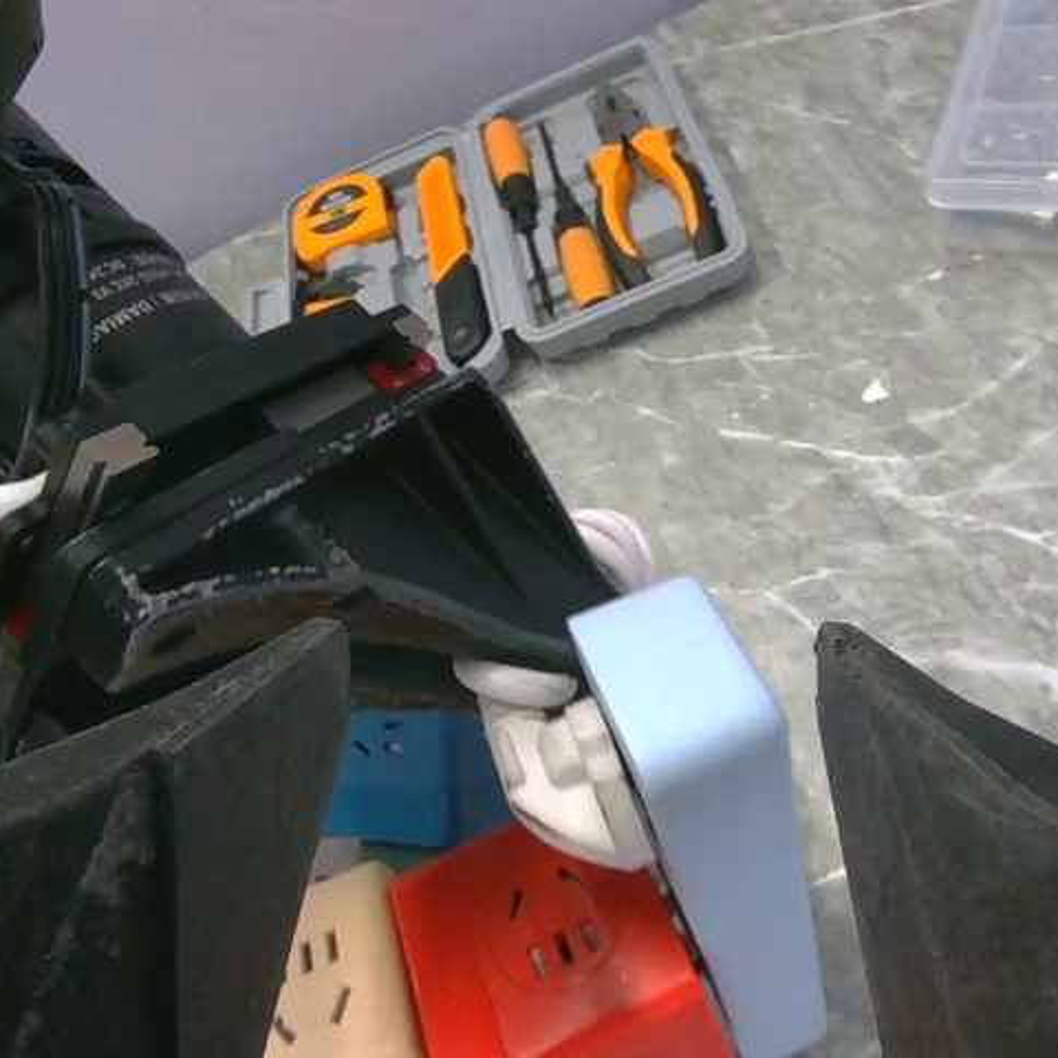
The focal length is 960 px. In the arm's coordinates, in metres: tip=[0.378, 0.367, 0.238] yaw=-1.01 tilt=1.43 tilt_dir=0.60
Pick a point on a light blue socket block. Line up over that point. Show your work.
Light blue socket block: at (691, 706)
Spot straight below the gripper: (621, 694)
Error right in the picture ≈ 0.012 m
Error up in the picture ≈ -0.003 m
Picture right, in the arm's axes = (cos(yaw), sin(yaw)) = (cos(-1.01), sin(-1.01)) = (0.532, -0.847)
Picture up, in the arm's axes = (-sin(yaw), cos(yaw)) = (0.847, 0.532)
Move = error right × picture right + error up × picture up = 0.012 × (0.532, -0.847) + (-0.003) × (0.847, 0.532) = (0.004, -0.012) m
Goal = tip + move = (0.378, 0.367) + (0.004, -0.012) = (0.382, 0.355) m
Distance to move = √(0.004² + (-0.012)²) = 0.013 m
Lined up before the move (within 0.02 m)? 0.013 < 0.02, so yes
